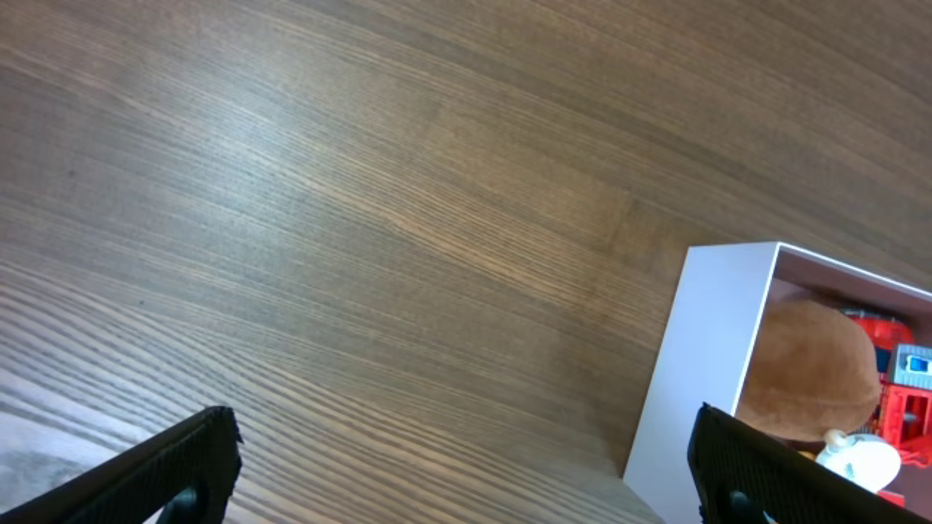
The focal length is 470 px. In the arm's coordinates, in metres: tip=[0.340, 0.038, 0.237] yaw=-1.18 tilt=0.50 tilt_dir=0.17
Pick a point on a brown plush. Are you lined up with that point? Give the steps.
Brown plush: at (810, 395)
Spot straight below the gripper: (422, 318)
Error right in the picture: about 0.242 m
Error up in the picture: about -0.041 m
Picture right, in the arm's axes = (cos(yaw), sin(yaw)) = (cos(-1.18), sin(-1.18)) = (0.381, -0.925)
Picture up, in the arm's axes = (-sin(yaw), cos(yaw)) = (0.925, 0.381)
Move = error right * picture right + error up * picture up = 0.242 * (0.381, -0.925) + (-0.041) * (0.925, 0.381) = (0.054, -0.239) m
New position = tip + move = (0.340, 0.038) + (0.054, -0.239) = (0.394, -0.201) m
Distance to move = sqrt(0.054^2 + (-0.239)^2) = 0.245 m
Lined up (within 0.02 m)? 0.245 >= 0.02, so no
